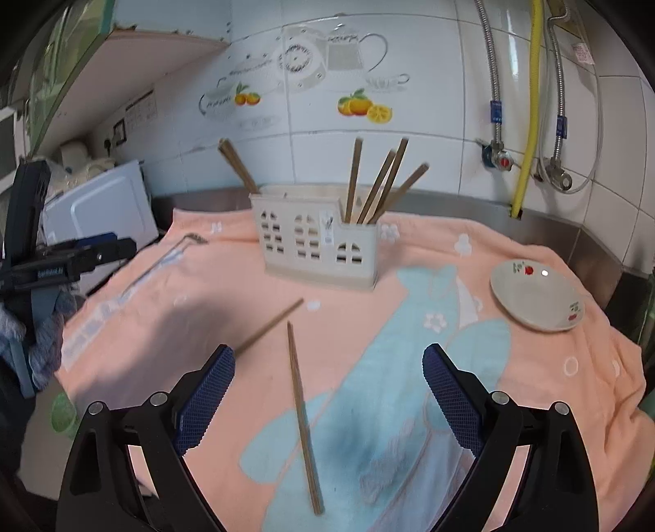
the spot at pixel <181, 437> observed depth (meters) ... 0.057
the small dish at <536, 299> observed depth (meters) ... 0.311
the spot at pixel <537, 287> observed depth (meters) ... 0.330
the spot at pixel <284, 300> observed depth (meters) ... 0.374
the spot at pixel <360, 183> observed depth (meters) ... 0.463
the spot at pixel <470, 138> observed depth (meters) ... 0.344
